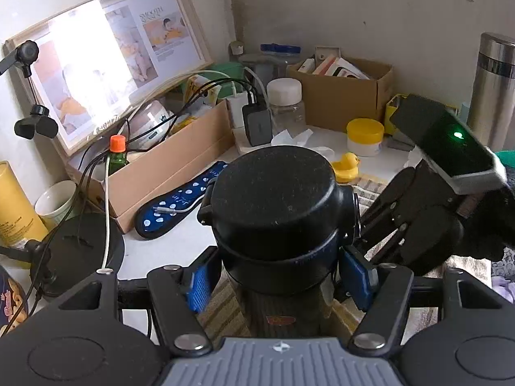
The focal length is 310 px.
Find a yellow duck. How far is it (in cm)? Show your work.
Pixel: (347, 166)
Endpoints: (343, 154), (351, 182)
Apparent size = √((351 − 343)² + (182 − 154)²) = 29 px
Actual size ≈ 4.5 cm
Distance from the camera = focal length × actual size / apparent size = 310 × 4.5 / 29 = 48.1 cm
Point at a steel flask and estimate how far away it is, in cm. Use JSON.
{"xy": [496, 91], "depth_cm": 37.1}
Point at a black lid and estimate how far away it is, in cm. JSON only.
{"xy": [279, 201], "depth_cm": 10.4}
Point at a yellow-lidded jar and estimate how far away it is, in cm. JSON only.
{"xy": [365, 137], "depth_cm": 50.8}
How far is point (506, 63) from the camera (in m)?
0.337
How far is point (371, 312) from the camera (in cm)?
7.1
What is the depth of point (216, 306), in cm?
30.6
